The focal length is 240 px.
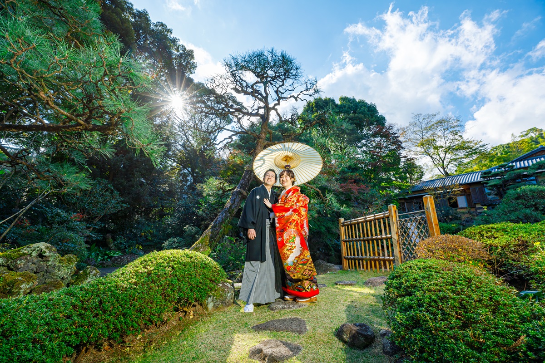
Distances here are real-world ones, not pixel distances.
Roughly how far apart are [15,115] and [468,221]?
14.1 meters

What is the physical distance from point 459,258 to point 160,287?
10.2 ft

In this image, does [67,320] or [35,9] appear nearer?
[67,320]

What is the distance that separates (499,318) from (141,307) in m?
2.58

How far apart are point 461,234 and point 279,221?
2938 mm

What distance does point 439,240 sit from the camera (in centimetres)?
288

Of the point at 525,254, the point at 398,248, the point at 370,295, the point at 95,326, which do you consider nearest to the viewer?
the point at 95,326

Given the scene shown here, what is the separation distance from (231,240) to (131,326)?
4469mm

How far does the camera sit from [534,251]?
252 centimetres

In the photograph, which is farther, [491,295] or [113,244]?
[113,244]

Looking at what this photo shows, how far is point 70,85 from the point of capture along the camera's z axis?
2.26 meters

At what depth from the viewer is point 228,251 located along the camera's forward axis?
6.00m

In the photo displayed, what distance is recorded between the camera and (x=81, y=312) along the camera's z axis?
1766 mm

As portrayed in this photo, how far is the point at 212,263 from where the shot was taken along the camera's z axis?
10.3ft

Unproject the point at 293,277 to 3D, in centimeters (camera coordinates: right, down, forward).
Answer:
(28, 131, 329)

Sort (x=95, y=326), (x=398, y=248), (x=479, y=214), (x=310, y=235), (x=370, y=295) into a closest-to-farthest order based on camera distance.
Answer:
(x=95, y=326)
(x=370, y=295)
(x=398, y=248)
(x=310, y=235)
(x=479, y=214)

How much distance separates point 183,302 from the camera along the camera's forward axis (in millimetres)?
2674

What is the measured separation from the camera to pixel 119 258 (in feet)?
29.4

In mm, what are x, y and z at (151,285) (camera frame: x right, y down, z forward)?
(-1173, 1002, 2314)

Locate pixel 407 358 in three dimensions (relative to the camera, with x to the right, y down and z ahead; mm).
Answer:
(883, 1163, 1571)

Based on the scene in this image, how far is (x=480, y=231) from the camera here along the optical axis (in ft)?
11.4

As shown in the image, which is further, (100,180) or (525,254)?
(100,180)

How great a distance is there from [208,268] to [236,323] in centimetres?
70
